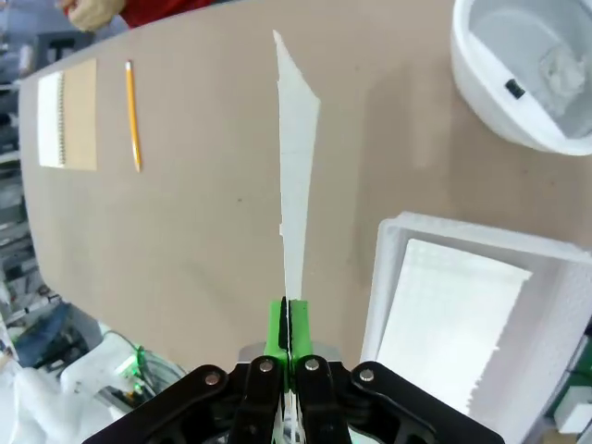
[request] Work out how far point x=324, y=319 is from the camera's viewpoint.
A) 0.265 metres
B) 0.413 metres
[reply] B)
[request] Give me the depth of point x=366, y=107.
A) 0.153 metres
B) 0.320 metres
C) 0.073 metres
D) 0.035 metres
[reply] B)
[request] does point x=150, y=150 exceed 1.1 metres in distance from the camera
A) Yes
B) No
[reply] B)
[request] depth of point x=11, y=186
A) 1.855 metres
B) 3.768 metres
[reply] A)
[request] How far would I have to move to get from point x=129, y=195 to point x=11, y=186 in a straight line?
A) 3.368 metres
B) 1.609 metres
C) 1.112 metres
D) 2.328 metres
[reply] D)
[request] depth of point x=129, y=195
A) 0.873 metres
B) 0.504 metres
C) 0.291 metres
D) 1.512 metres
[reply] B)
